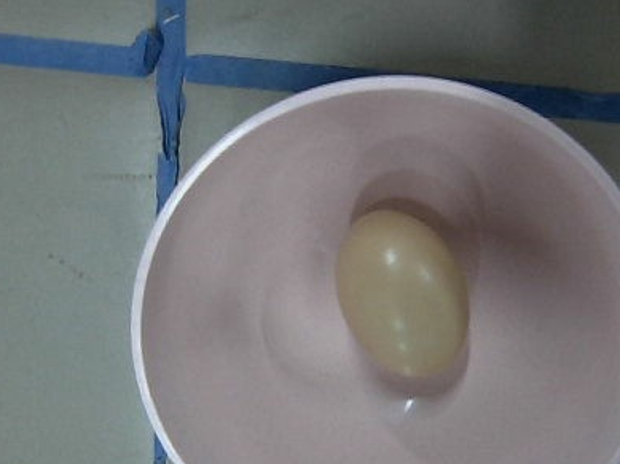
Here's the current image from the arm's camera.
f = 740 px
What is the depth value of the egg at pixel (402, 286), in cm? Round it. ~24 cm
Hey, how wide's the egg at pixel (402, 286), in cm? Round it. ~4 cm
